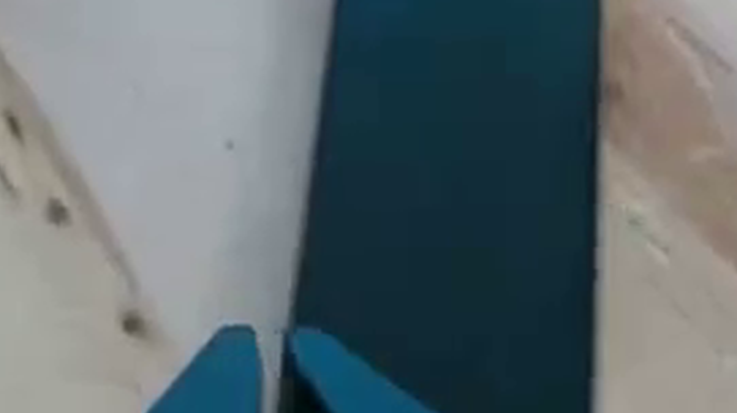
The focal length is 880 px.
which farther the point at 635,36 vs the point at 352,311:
The point at 635,36.
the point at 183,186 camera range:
6.5 in.
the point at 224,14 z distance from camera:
7.1 in.
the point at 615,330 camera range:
6.5 in.
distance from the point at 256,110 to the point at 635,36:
3.0 in.
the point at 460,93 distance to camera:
6.8 in.
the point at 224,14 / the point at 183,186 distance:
1.5 in.
